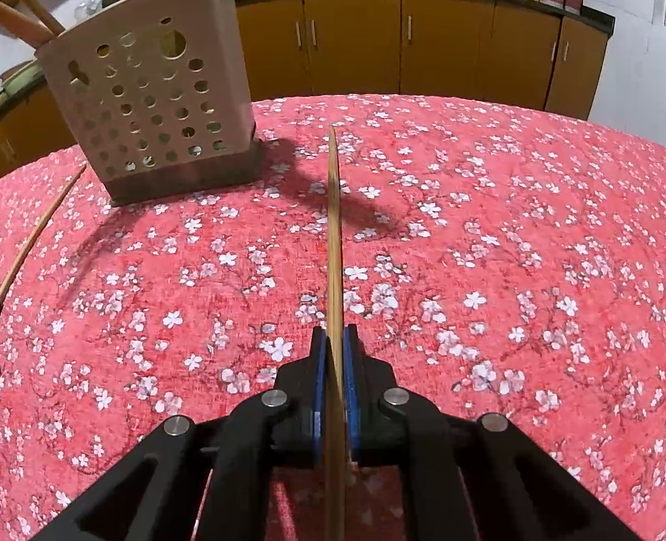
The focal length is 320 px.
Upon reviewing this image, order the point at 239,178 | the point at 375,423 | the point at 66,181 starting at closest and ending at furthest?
the point at 375,423
the point at 239,178
the point at 66,181

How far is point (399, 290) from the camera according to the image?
0.15m

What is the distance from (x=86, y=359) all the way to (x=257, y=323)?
10.2 centimetres

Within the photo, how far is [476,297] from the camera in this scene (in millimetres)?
142

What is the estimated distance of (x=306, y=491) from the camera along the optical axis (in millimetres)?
96

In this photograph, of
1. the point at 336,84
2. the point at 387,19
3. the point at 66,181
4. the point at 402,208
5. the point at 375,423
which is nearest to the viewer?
the point at 375,423

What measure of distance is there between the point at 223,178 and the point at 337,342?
0.15m

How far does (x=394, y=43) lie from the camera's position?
1.02 m

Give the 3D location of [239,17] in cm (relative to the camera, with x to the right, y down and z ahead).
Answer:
(-36.3, -96.5, 88.9)

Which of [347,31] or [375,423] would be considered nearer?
[375,423]

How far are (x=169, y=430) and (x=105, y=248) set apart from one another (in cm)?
17.4

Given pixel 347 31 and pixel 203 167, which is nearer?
pixel 203 167

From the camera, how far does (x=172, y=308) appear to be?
0.483 feet

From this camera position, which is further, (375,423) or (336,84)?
(336,84)

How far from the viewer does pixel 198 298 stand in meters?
0.15

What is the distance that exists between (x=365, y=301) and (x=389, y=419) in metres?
0.08

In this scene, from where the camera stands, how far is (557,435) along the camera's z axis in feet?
0.31

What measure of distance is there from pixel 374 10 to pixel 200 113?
119.2 centimetres

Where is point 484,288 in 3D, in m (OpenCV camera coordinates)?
(0.075, 0.010, 0.144)

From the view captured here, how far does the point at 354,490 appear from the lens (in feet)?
0.31

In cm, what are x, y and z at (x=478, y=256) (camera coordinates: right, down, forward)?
(7.8, -0.7, 15.7)

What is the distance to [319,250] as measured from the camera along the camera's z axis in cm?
16.6

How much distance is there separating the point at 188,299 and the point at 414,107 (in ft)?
0.86
